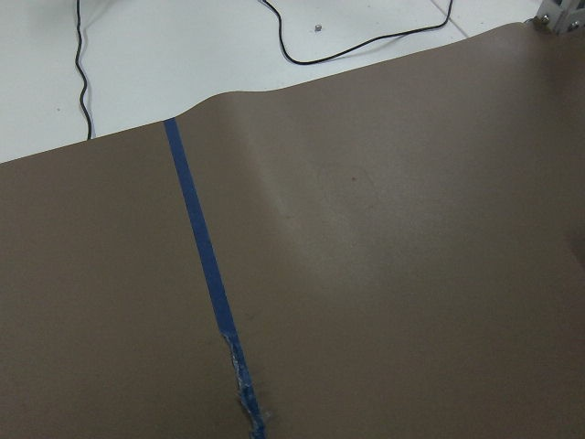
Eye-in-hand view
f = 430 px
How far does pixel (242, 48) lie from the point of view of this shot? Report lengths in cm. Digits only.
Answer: 58.3
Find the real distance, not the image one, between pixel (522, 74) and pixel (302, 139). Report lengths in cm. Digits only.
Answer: 21.2
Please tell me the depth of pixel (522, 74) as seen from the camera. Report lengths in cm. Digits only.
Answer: 38.1
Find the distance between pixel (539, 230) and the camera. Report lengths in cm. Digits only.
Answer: 29.3
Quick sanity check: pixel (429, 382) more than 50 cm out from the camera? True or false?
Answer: False
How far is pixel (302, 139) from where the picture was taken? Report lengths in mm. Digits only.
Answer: 348
